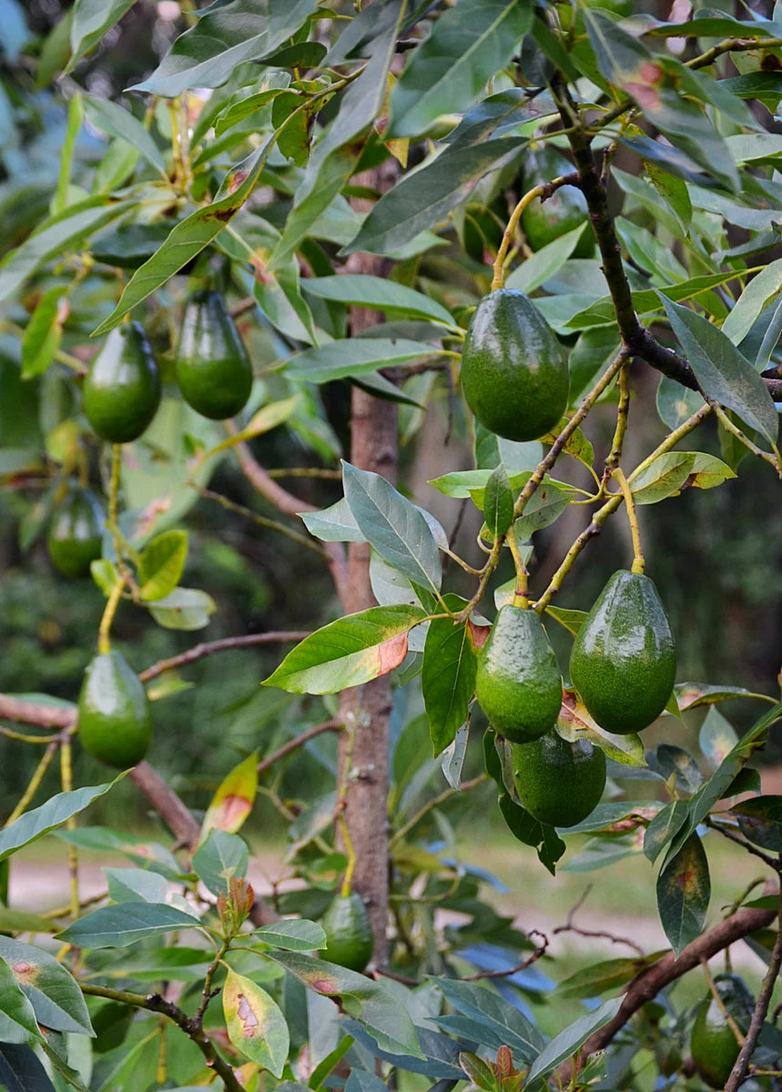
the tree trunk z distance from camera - 189 cm
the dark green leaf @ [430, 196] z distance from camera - 106 cm
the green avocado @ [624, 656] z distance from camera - 112 cm
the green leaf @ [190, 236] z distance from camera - 115 cm
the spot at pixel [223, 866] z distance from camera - 138 cm
